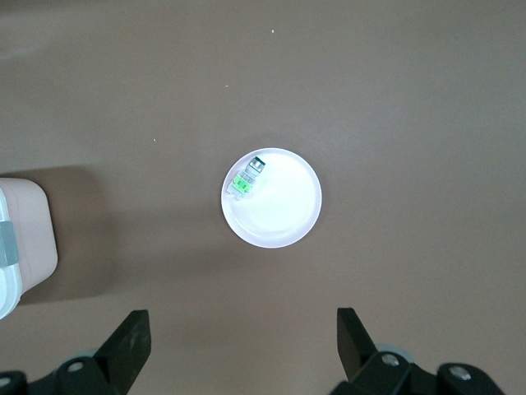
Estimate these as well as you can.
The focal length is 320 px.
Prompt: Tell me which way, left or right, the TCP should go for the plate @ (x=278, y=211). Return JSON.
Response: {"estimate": "right"}

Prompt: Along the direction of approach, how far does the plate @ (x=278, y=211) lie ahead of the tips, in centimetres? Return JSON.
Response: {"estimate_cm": 43.8}

